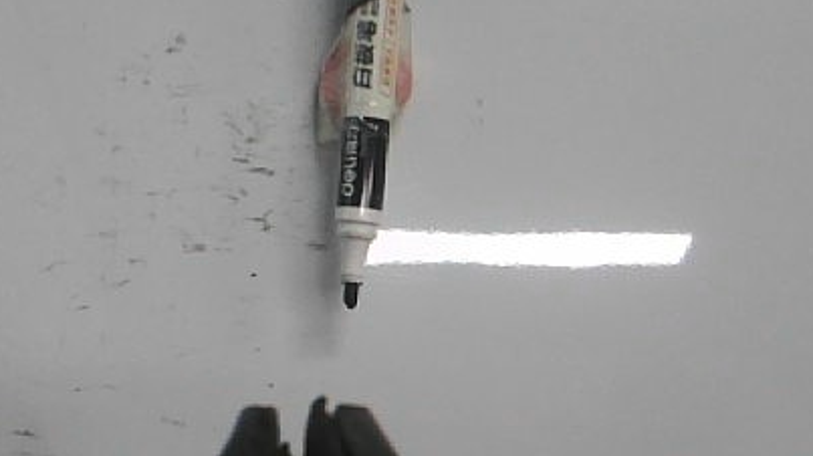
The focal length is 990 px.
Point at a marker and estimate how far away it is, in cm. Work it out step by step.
Position in the image: (364, 89)
Edge pixels: (324, 73), (409, 89)
Size in pixels = √((409 - 324)² + (89 - 73)²) = 86 px
Actual size ≈ 2.8 cm
Depth = focal length × actual size / size in pixels = 990 × 2.8 / 86 = 32.2 cm
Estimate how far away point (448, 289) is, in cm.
32.4
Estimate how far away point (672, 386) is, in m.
0.323
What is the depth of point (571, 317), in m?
0.324
